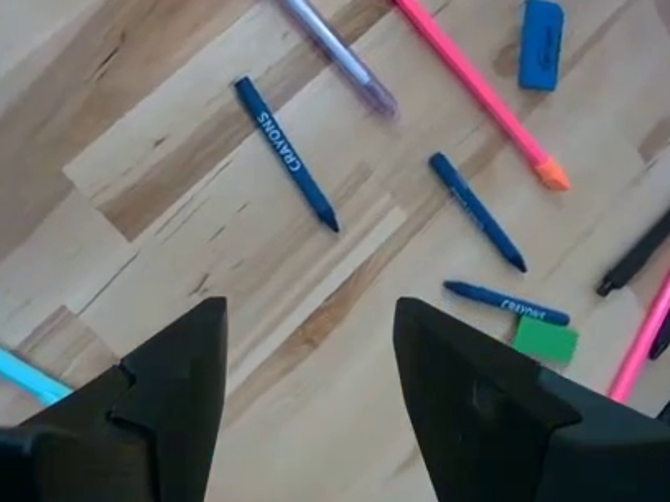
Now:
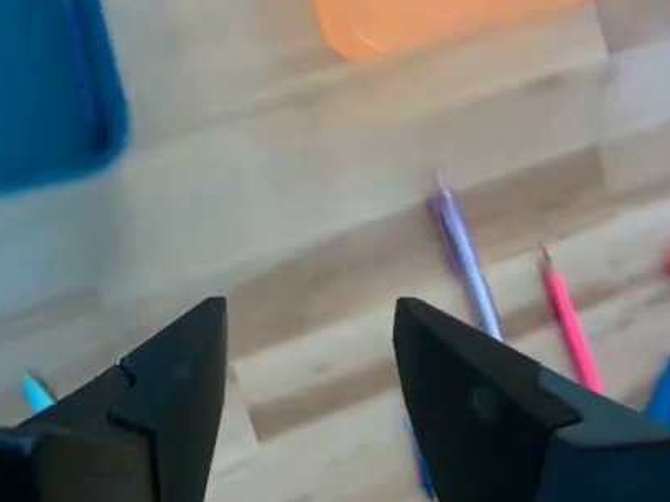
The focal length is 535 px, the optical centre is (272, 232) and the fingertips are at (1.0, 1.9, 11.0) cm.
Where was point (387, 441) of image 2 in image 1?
[270, 194]
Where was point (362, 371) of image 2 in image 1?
[207, 126]
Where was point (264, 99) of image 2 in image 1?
out of view
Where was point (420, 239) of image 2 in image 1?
out of view
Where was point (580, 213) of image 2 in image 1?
out of view
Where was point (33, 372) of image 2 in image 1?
out of view
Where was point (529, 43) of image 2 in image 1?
out of view
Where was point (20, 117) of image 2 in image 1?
out of view
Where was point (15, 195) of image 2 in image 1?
out of view
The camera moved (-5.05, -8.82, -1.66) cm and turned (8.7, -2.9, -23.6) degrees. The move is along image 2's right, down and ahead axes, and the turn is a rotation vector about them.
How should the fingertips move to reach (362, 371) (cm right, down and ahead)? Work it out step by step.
Match in image 1: (207, 126)
Lens distortion: small
With the camera's turn undone = (207, 126) rotated by (-8.7, 2.9, 23.6) degrees = (265, 195)
Disparity in y = 195 - 371 = -176 px
Pixels from centre = 195 - 232 = -37 px
Depth = (focal length * move down - pixels from centre * move ahead) / disparity = (535 * (-8.82) - (-37) * (-1.66)) / (-176) = (-4718.7 - 61.42) / (-176) = -4780.12 / (-176) = 27.2 cm
Right of the camera = (x - centre x) * depth / focal length = (362 - 272) * 27.2 / 535 = 4.6 cm
Down from the camera = (y - centre y) * depth / focal length = (371 - 232) * 27.2 / 535 = 7.1 cm
From the fingertips = (right, down, depth) - fingertips = (4.6, 7.1, 27.2) - (1.0, 1.9, 11.0) = (3.6, 5.2, 16.2) cm
Between the fingers? no
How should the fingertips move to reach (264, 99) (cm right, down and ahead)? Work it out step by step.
Match in image 1: out of view, so can't triangulate
Estimated depth ~ 25.7 cm
Right of the camera = (x - centre x) * depth / focal length = (264 - 272) * 25.7 / 535 = -0.4 cm
Down from the camera = (y - centre y) * depth / focal length = (99 - 232) * 25.7 / 535 = -6.4 cm
From the fingertips = (right, down, depth) - fingertips = (-0.4, -6.4, 25.7) - (1.0, 1.9, 11.0) = (-1.4, -8.3, 14.7) cm
Between the fingers? no
